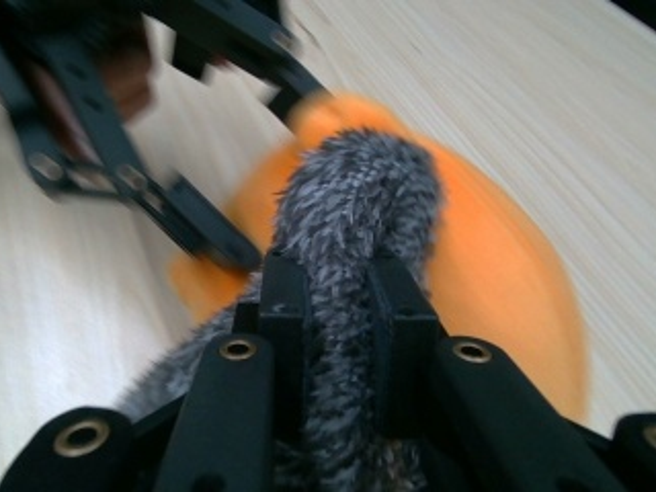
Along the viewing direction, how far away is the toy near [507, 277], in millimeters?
114 millimeters
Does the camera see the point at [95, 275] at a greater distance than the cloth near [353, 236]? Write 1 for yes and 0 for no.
1
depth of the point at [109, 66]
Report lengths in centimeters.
15.6 centimeters
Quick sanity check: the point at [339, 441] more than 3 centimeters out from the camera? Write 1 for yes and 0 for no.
1
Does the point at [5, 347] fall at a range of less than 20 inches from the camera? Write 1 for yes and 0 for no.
1
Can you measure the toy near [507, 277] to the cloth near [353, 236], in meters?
0.045 meters
